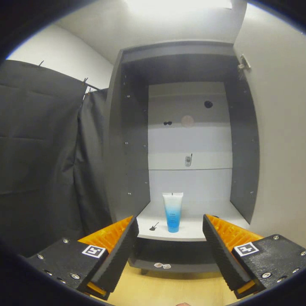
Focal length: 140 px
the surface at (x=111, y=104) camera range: 0.31 meters
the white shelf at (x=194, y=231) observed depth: 0.30 meters
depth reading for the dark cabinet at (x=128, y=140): 0.40 meters
